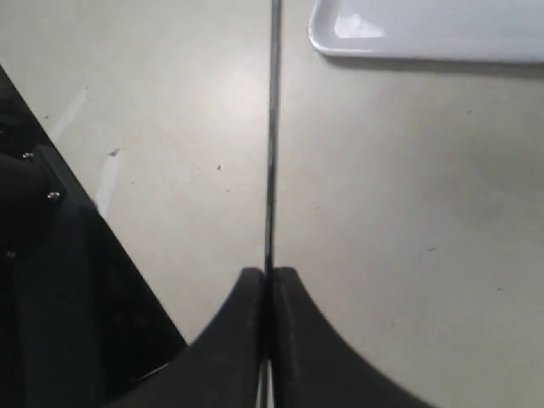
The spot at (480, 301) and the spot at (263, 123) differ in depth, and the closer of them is the spot at (480, 301).
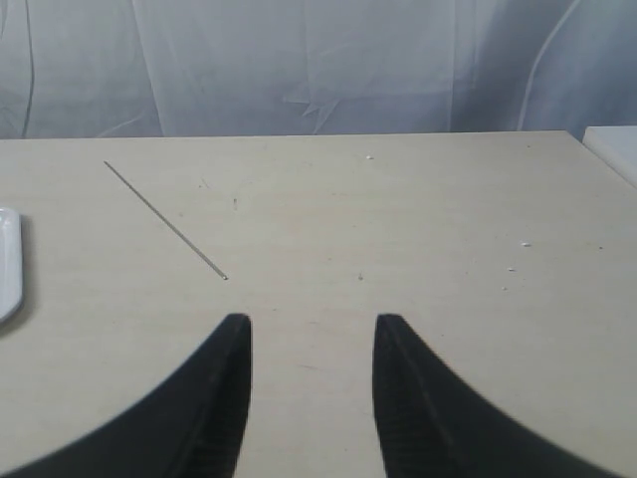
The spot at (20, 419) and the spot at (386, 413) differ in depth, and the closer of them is the spot at (386, 413).
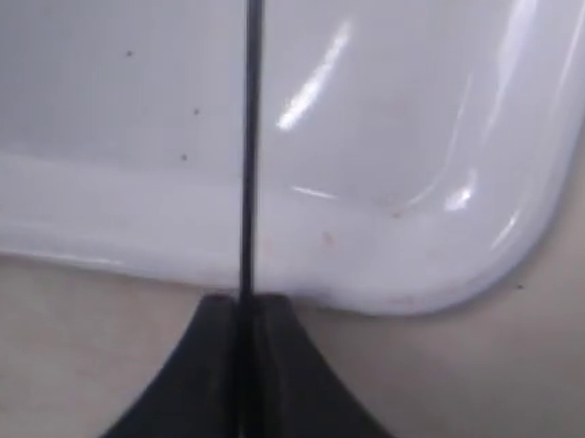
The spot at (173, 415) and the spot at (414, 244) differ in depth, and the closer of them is the spot at (173, 415).
